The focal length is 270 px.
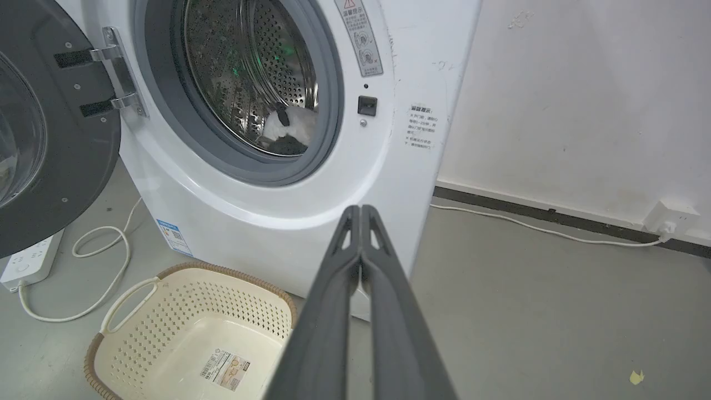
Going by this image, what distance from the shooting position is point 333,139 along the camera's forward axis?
1.244 feet

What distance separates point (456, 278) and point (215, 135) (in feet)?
2.172

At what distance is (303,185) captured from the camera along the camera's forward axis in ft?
1.456

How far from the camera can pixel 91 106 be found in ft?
1.351

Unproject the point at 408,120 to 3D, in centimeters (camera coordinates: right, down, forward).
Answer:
(6.1, -8.5, 30.1)

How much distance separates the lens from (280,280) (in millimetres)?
609

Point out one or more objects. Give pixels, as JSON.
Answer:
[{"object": "looping white cable", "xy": [128, 255]}, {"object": "socket", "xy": [671, 216]}, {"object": "white power strip", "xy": [30, 260]}]

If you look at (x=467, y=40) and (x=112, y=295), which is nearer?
(x=467, y=40)

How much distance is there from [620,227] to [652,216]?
0.087 m

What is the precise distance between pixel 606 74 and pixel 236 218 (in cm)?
91.1

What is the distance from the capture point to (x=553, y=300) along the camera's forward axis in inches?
26.25

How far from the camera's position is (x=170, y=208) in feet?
1.952

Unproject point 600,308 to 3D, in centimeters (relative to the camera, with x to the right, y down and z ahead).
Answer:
(61.4, 27.6, 64.9)

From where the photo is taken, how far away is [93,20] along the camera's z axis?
38.8cm

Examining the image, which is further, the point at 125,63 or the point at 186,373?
the point at 186,373

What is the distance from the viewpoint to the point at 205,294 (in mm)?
578

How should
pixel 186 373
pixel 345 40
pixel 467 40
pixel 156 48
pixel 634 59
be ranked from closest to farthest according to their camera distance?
pixel 467 40 → pixel 345 40 → pixel 156 48 → pixel 186 373 → pixel 634 59

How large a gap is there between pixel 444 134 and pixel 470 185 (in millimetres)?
687
